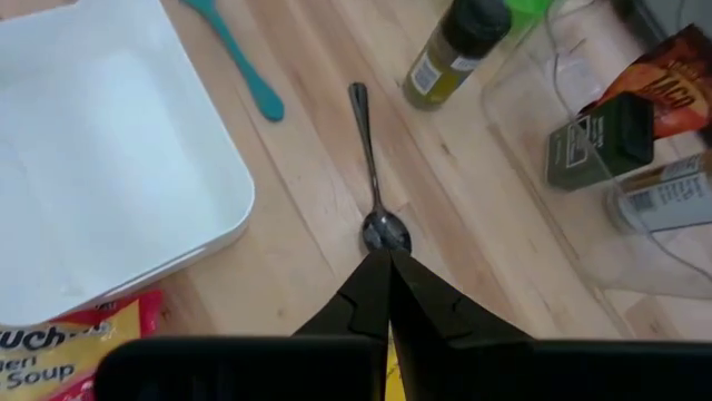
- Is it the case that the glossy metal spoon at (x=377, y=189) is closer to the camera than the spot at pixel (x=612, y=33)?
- Yes.
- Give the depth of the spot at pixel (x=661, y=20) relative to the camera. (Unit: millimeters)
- It's about 412mm away.
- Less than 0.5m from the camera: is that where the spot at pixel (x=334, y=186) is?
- Yes.
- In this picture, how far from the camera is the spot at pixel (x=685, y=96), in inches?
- 11.6in, roughly.
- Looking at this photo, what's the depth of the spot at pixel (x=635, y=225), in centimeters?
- I'd say 26.6cm.
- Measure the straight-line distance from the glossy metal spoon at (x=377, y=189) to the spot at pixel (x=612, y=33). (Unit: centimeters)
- My estimate is 35.8cm.
